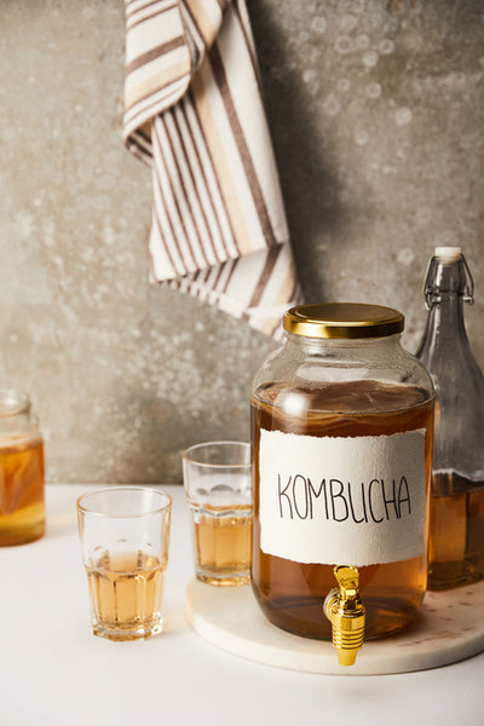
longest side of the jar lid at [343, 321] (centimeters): 9
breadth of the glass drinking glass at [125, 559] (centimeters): 7
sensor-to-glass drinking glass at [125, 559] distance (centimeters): 112
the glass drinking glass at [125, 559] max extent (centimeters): 13
